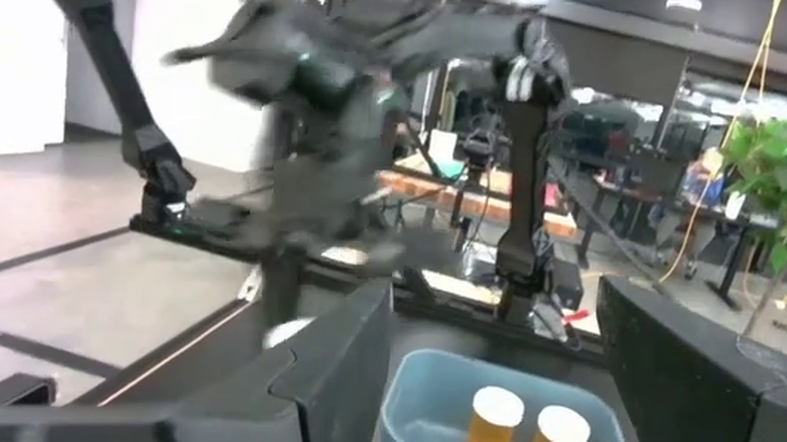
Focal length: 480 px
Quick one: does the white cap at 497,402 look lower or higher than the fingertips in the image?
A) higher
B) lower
B
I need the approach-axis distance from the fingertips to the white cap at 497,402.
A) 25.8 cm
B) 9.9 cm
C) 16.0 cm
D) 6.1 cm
A
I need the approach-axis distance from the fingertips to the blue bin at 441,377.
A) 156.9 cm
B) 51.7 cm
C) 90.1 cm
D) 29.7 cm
D
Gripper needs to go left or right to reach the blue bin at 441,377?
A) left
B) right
A
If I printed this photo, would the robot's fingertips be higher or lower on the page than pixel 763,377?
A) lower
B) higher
B
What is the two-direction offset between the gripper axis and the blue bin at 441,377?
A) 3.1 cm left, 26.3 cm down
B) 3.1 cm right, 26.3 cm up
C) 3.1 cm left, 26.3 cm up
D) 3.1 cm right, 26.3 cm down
A
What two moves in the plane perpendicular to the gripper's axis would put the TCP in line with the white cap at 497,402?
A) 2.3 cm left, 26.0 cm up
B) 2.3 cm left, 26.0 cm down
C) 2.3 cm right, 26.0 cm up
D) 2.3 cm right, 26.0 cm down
D
